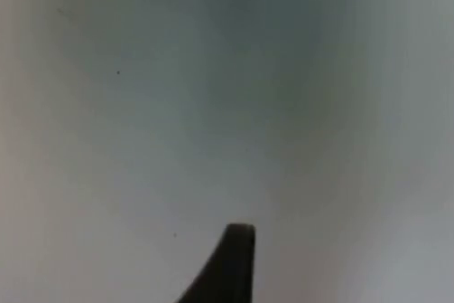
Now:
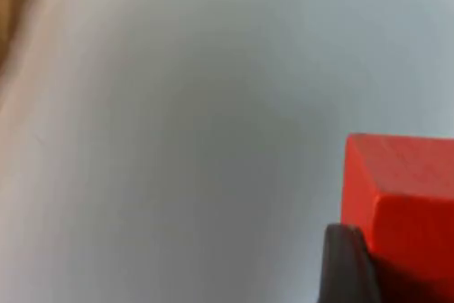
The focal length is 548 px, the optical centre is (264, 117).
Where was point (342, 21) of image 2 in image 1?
out of view
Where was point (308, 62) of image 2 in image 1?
out of view
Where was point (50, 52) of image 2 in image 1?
out of view
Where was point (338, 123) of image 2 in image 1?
out of view
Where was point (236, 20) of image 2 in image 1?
out of view
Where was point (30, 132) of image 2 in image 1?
out of view
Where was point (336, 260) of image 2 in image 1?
on the gripper
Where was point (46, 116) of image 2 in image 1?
out of view
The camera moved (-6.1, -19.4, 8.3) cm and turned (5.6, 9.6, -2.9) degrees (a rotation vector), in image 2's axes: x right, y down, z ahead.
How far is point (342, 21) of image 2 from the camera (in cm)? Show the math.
Match in image 1: out of view, so can't triangulate
Depth by eye ≈ 30.4 cm
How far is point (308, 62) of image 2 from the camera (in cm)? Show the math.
Match in image 1: out of view, so can't triangulate
Depth by eye ≈ 30.2 cm
